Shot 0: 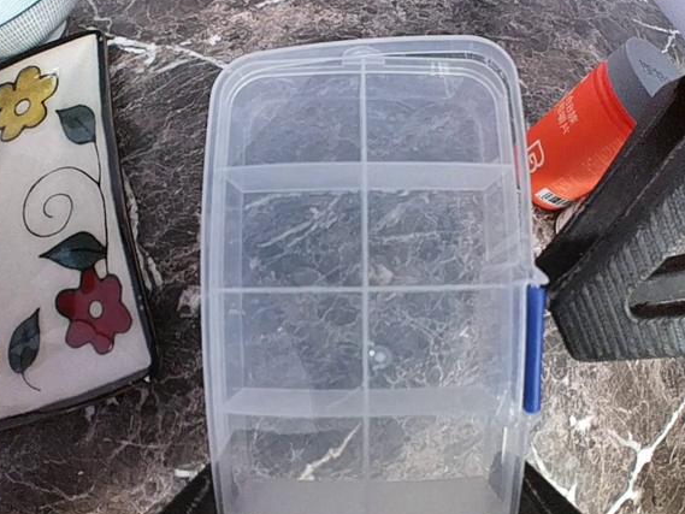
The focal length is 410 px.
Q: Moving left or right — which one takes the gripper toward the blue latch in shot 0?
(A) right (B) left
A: (A)
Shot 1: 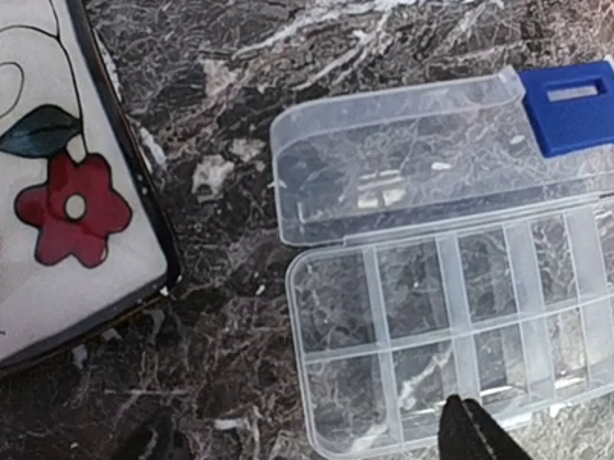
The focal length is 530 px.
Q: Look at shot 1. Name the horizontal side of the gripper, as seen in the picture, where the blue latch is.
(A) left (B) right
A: (B)
